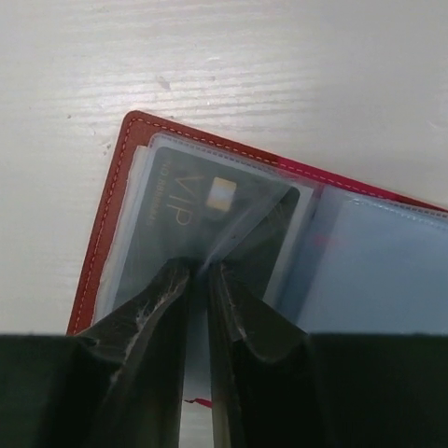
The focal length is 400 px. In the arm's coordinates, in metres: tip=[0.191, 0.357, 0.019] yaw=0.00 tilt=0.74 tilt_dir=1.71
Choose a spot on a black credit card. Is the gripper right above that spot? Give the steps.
Black credit card: at (201, 195)
Going straight down, the gripper lands at: (199, 270)
Gap right in the image ~ 0.000 m
Gap up in the image ~ 0.028 m
Image right, in the arm's axes = (cos(yaw), sin(yaw)) = (cos(0.00), sin(0.00)) = (1.000, 0.000)
Image up, in the arm's axes = (-sin(yaw), cos(yaw)) = (0.000, 1.000)
Move = gap right * image right + gap up * image up = 0.000 * (1.000, 0.000) + 0.028 * (0.000, 1.000) = (0.000, 0.028) m
Goal = tip + move = (0.191, 0.357) + (0.000, 0.028) = (0.191, 0.385) m
Length of the move = sqrt(0.000**2 + 0.028**2) = 0.028 m
Lined up (within 0.02 m)? 0.028 >= 0.02, so no
